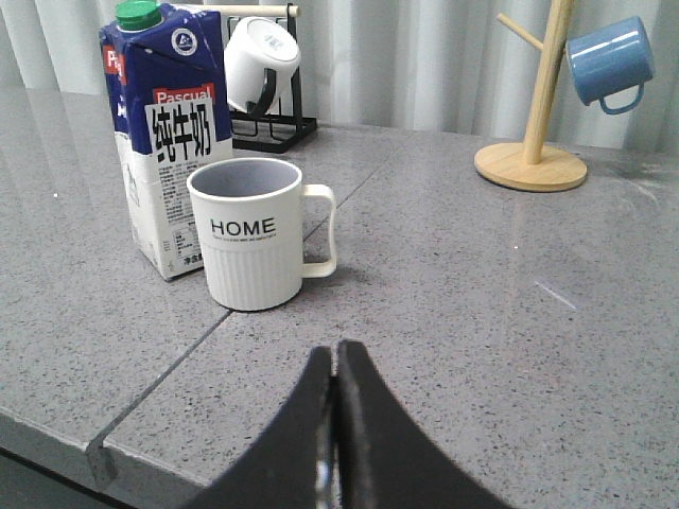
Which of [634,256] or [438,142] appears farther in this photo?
[438,142]

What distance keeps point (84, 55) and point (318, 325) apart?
884 millimetres

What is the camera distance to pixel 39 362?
35.4cm

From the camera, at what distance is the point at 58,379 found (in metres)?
0.34

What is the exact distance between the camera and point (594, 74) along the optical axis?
0.53 meters

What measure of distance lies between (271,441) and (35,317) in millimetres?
390

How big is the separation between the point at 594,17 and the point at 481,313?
1.562ft

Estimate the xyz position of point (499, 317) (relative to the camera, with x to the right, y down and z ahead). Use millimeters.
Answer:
(120, 55, 385)

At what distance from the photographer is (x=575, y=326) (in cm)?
37.5

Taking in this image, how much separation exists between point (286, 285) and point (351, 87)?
0.49 m

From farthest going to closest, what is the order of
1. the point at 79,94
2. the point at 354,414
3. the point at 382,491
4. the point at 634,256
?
1. the point at 79,94
2. the point at 634,256
3. the point at 354,414
4. the point at 382,491

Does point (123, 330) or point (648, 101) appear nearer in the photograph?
point (123, 330)

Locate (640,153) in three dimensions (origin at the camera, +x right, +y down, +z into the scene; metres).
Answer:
(0.391, -0.115, 0.679)

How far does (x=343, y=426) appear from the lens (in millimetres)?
93

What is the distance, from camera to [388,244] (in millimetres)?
485

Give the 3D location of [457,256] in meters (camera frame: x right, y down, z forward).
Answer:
(0.108, 0.012, 0.463)

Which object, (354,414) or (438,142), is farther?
(438,142)

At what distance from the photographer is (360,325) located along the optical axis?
38.0cm

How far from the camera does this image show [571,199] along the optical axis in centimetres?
56.0

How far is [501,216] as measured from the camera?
528mm

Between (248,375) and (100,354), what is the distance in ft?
0.35

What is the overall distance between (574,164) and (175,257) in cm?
46.4

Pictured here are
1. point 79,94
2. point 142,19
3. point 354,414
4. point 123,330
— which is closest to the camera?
point 354,414
